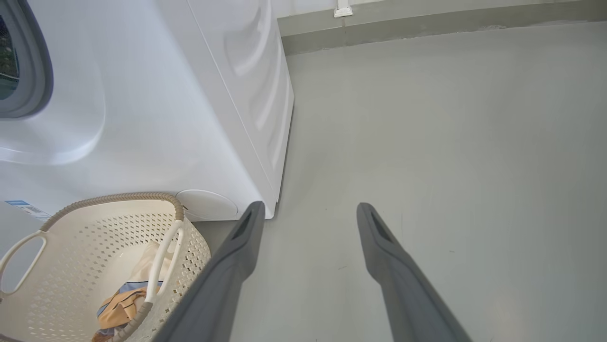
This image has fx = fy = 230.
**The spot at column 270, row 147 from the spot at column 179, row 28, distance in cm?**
23.9 cm

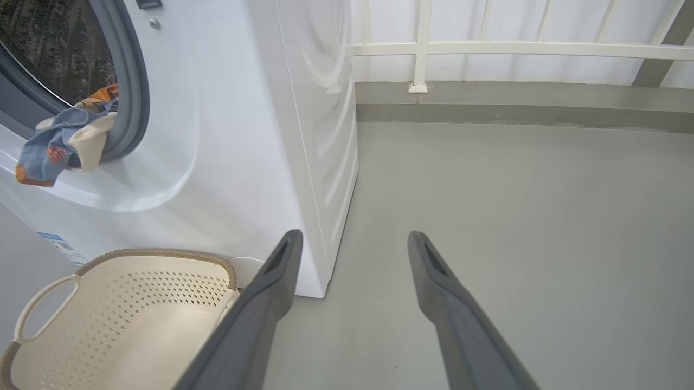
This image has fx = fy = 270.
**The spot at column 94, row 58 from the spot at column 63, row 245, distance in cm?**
36.1 cm

